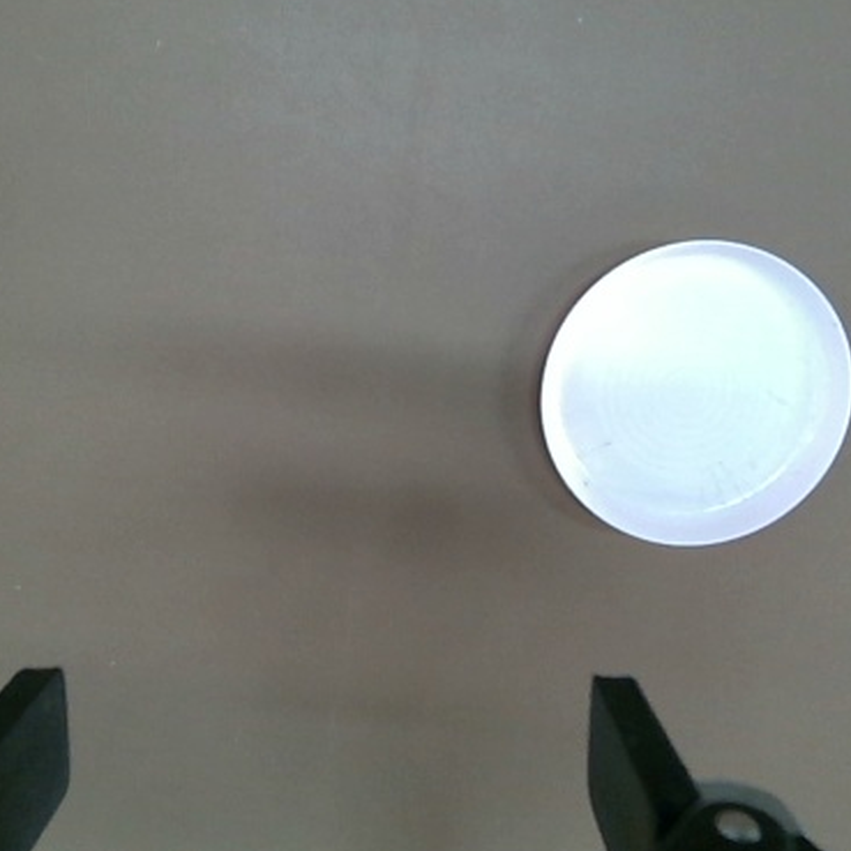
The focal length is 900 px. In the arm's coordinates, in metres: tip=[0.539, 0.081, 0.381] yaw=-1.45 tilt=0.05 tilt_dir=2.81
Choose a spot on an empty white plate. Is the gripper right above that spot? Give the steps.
Empty white plate: pixel (697, 395)
Spot straight below the gripper: (384, 369)
Error right in the image ≈ 0.190 m
Error up in the image ≈ -0.018 m
Image right, in the arm's axes = (cos(yaw), sin(yaw)) = (cos(-1.45), sin(-1.45)) = (0.121, -0.993)
Image up, in the arm's axes = (-sin(yaw), cos(yaw)) = (0.993, 0.121)
Move = error right * image right + error up * image up = 0.190 * (0.121, -0.993) + (-0.018) * (0.993, 0.121) = (0.005, -0.191) m
Goal = tip + move = (0.539, 0.081) + (0.005, -0.191) = (0.544, -0.110) m
Length of the move = sqrt(0.005^2 + (-0.191)^2) = 0.191 m
Lined up (within 0.02 m)? 0.191 >= 0.02, so no
